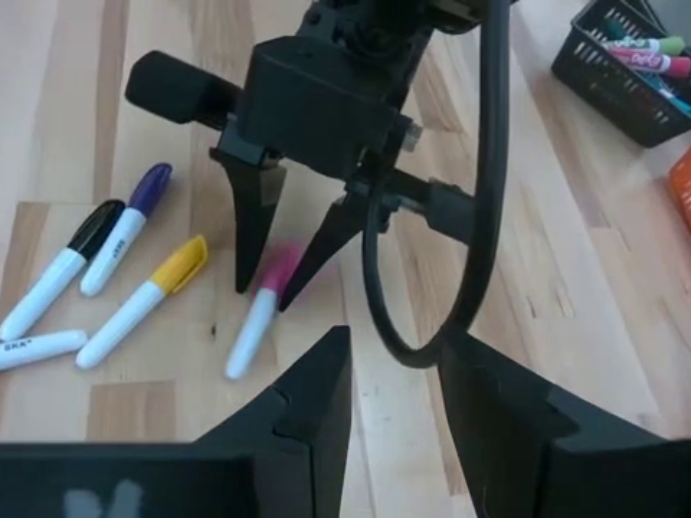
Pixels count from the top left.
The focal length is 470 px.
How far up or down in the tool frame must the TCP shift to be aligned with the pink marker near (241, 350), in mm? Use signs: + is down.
72
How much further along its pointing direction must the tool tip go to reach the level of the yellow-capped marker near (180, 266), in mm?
135
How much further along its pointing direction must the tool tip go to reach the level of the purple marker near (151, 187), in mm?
166
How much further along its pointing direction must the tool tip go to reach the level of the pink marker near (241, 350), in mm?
114
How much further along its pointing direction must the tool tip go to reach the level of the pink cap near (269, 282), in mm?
146
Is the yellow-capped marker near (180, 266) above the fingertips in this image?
yes
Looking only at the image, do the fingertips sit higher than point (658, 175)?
no
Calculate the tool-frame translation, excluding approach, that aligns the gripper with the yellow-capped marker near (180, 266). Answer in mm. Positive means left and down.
101, 34
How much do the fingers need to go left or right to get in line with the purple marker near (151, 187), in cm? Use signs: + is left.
12.3
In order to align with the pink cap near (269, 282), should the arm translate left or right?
left
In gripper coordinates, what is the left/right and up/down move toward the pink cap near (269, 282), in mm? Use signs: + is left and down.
56, 48
